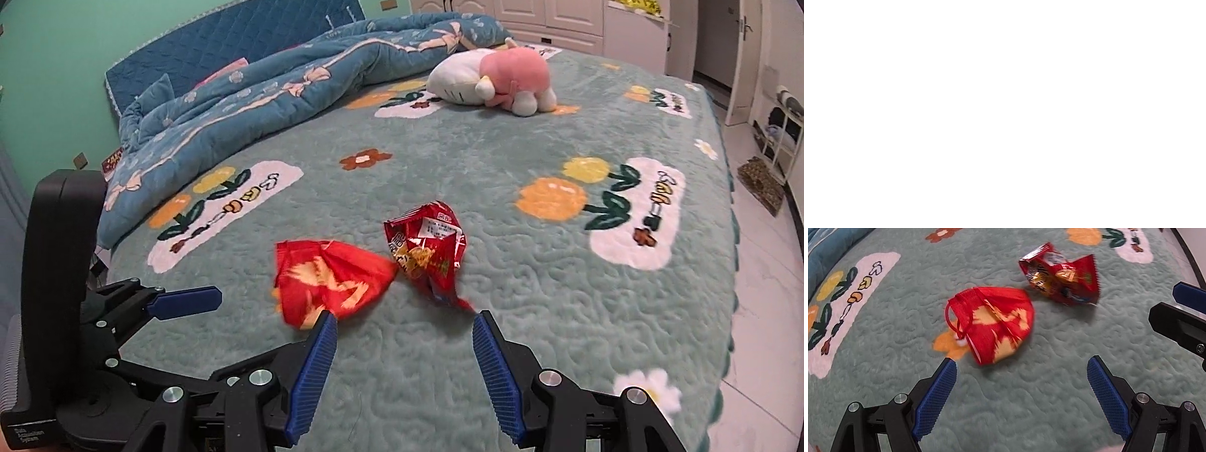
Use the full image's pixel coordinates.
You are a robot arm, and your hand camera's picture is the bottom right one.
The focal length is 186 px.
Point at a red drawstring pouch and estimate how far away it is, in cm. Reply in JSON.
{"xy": [991, 323], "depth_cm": 18.9}
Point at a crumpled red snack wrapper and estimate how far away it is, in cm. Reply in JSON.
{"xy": [1061, 278], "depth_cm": 21.3}
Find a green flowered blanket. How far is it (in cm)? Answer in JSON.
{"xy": [991, 241], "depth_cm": 34.1}
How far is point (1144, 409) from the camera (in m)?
0.061
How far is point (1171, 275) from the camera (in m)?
0.286
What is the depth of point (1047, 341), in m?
0.224
